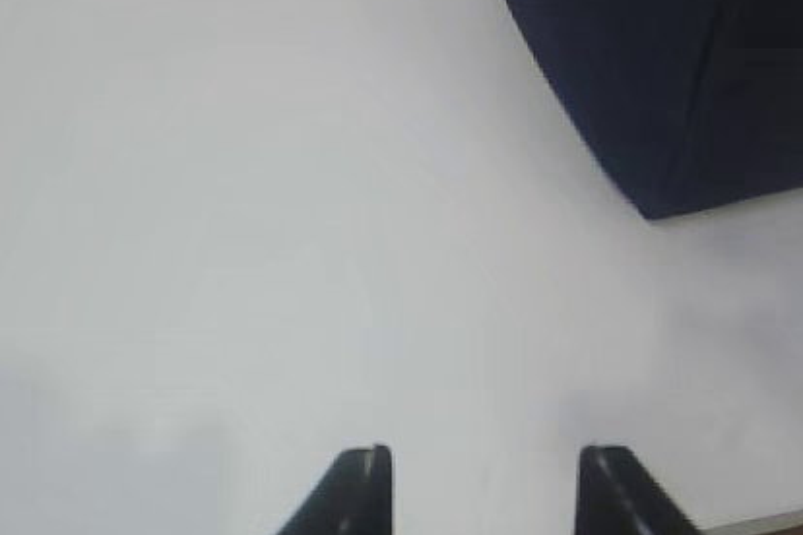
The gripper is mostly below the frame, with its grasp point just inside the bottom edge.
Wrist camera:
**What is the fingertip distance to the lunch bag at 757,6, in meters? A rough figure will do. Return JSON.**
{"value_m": 0.27}

